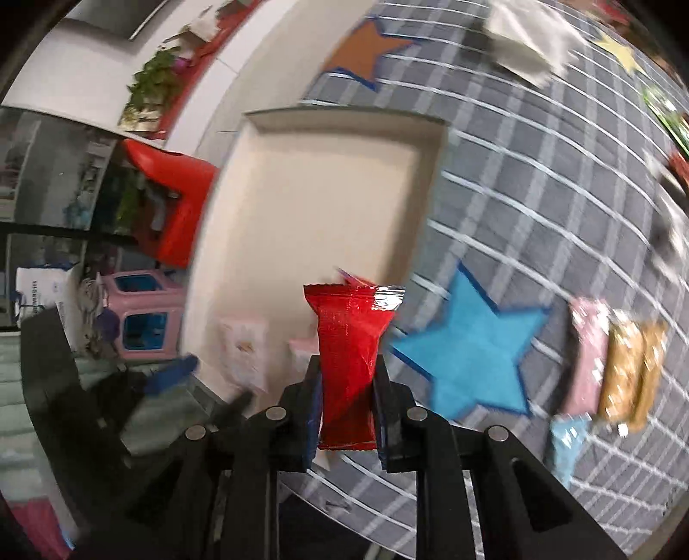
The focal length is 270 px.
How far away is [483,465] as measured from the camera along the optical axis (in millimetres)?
58

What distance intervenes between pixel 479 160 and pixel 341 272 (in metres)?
0.157

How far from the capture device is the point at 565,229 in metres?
0.161

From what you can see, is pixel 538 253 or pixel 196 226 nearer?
pixel 538 253

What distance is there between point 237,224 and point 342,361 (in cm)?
24.2

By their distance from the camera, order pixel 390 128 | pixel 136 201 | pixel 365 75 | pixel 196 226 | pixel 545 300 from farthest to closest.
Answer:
pixel 136 201 → pixel 196 226 → pixel 365 75 → pixel 390 128 → pixel 545 300

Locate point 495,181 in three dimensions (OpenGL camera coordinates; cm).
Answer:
(12.4, 9.4, -18.4)

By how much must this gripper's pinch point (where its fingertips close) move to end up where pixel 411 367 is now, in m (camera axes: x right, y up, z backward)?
(0.052, -0.024, -0.082)

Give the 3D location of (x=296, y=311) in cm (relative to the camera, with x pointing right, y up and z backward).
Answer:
(-4.7, -1.6, -24.7)

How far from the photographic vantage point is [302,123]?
228mm

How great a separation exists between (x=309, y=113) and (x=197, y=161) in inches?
30.79

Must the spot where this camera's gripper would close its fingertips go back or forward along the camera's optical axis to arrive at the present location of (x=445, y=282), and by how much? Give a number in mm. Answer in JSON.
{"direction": "forward", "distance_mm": 73}

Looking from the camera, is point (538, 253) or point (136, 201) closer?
point (538, 253)

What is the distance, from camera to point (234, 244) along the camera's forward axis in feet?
0.922

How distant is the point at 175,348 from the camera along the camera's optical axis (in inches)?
42.48

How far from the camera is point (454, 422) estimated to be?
19.5cm

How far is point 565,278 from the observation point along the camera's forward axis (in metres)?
0.162

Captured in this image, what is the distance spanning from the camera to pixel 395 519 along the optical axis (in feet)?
0.678

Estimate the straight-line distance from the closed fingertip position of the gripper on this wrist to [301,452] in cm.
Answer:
6.7

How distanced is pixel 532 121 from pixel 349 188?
0.194 m

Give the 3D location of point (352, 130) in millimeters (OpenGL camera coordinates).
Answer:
(6, 153, -217)

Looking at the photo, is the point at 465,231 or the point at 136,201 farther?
the point at 136,201

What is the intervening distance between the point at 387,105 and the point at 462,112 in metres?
0.075

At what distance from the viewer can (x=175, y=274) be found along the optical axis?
44.93 inches

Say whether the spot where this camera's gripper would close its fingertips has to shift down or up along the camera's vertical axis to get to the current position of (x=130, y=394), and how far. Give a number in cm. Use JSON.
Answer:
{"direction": "down", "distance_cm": 3.8}

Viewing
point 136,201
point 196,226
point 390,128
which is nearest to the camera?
point 390,128

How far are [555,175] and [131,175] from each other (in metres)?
1.549
